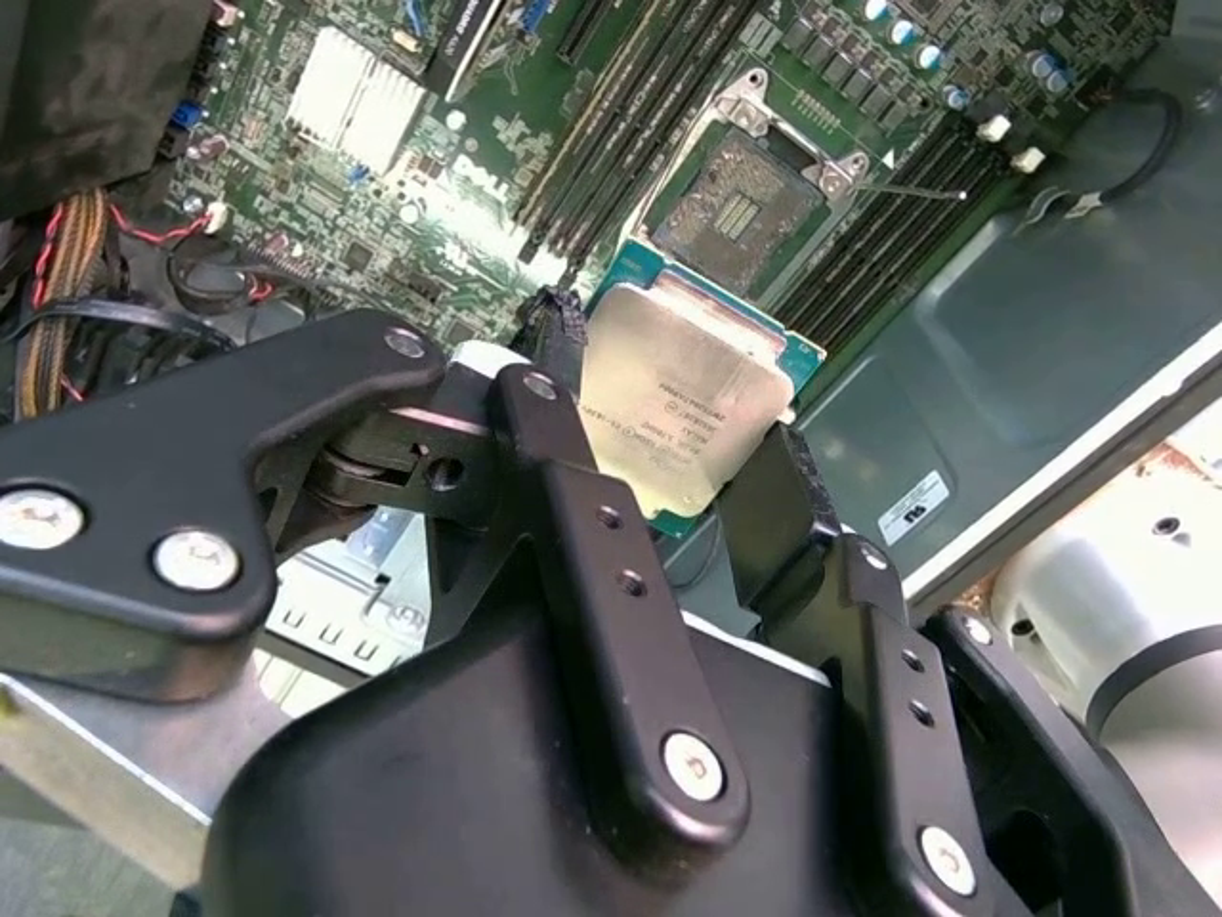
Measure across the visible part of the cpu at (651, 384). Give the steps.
Actual size ≈ 4.1 cm
Edges: (587, 345), (755, 447)
Apparent size = sqrt((755 - 587)^2 + (447 - 345)^2) = 197 px
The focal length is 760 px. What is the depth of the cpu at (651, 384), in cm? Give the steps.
Depth = focal length * actual size / apparent size = 760 * 4.1 / 197 = 15.8 cm
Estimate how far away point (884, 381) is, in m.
0.339
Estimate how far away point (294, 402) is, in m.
0.086
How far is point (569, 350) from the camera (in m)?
0.133
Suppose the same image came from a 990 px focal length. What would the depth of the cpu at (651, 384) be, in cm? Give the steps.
Depth = focal length * actual size / apparent size = 990 * 4.1 / 197 = 20.6 cm
